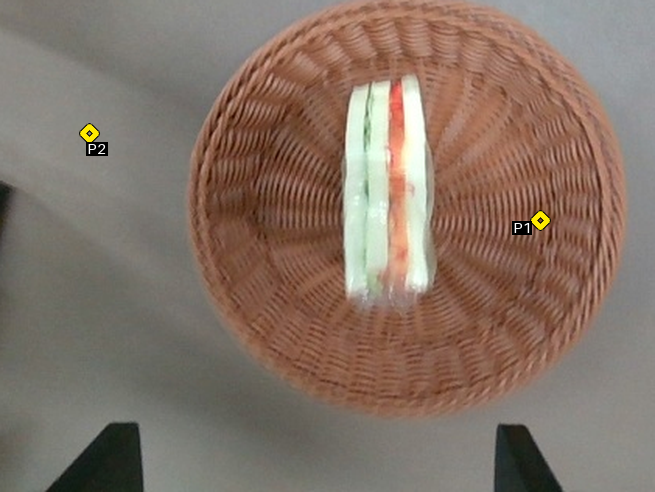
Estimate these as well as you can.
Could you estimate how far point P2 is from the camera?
46.9 cm.
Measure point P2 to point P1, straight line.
34.4 cm.
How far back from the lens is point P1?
43.1 cm.
